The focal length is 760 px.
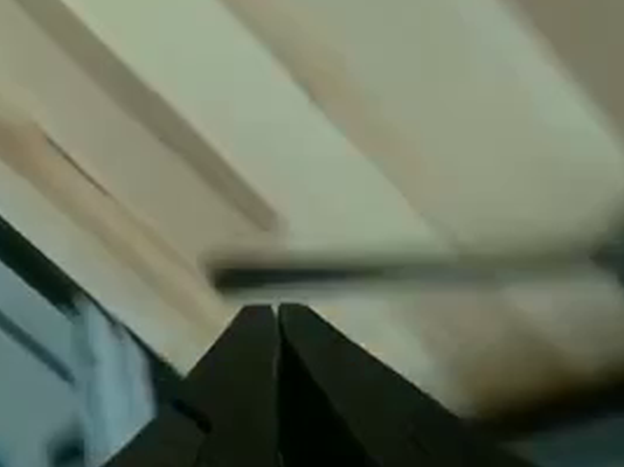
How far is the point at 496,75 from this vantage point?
18.4cm

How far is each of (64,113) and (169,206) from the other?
46mm

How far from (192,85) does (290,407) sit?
0.471 ft

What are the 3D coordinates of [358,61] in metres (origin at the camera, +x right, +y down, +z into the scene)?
(0.011, -0.043, 0.192)

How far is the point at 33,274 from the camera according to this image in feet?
0.992

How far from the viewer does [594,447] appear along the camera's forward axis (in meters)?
0.225

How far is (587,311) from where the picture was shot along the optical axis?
0.222 meters

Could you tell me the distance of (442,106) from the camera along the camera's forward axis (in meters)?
0.193

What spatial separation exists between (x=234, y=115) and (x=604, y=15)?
0.097m

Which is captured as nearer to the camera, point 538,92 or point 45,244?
point 538,92

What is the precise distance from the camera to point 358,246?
0.233 meters

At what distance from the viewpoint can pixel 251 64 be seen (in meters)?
0.202

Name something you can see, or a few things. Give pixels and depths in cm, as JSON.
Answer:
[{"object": "dark spoon", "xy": [548, 269], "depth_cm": 21.6}]

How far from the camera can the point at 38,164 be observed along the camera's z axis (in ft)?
0.835

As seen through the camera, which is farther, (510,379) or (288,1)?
(510,379)

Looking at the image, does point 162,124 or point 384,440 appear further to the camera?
point 162,124

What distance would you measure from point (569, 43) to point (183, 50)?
97mm

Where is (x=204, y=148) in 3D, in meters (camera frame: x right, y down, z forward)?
(-0.033, -0.026, 0.226)
